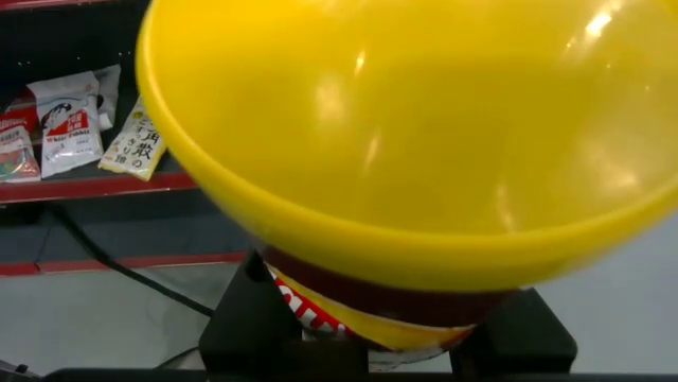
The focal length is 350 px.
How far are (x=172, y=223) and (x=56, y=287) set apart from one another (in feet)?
1.416

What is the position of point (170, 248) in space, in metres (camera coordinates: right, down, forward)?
(-0.509, 0.175, 1.053)

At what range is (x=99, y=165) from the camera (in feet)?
2.313

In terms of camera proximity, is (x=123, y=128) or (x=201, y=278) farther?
(x=201, y=278)

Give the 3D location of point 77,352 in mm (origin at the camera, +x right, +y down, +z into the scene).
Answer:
(-767, 477, 1021)

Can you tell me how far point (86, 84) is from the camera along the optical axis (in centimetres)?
75.9

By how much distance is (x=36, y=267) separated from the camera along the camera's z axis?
1.093 m

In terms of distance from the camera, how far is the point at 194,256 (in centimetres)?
104.1

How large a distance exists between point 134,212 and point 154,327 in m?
0.363

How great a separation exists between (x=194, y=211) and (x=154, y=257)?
0.580 feet

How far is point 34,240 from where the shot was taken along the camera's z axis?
3.641ft

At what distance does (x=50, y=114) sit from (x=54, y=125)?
0.031m

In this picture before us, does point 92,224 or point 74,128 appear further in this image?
point 92,224

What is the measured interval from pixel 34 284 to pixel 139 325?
1.335ft

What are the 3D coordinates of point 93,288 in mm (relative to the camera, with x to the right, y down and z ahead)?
(-768, 305, 1089)

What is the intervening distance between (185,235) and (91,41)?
22.11 inches

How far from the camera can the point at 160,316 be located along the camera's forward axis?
3.388 feet

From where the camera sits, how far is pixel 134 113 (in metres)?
0.749

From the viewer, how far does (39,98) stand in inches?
29.73

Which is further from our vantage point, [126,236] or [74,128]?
[126,236]

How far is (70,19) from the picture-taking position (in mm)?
712
